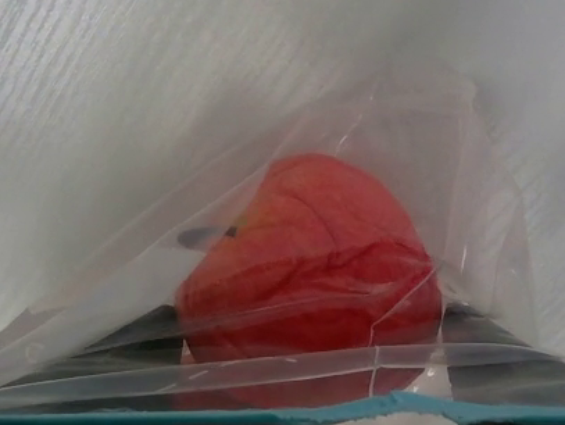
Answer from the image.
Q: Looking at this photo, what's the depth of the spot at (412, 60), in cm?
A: 15.4
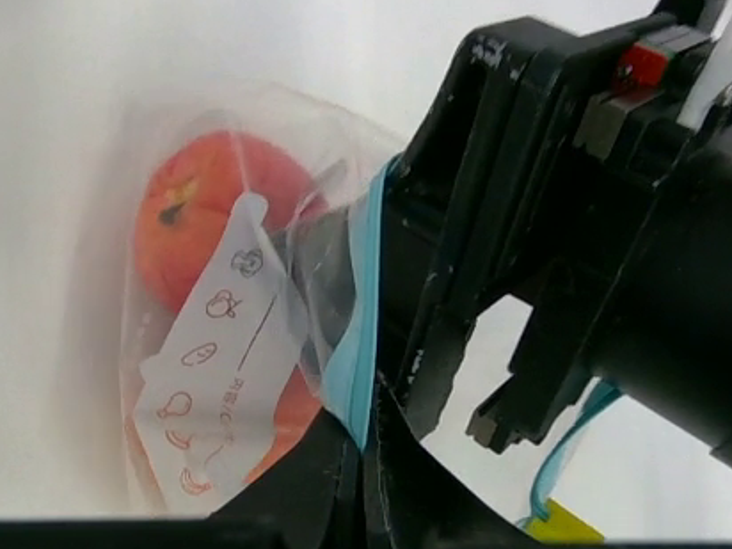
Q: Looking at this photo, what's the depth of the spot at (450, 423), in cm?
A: 34.7
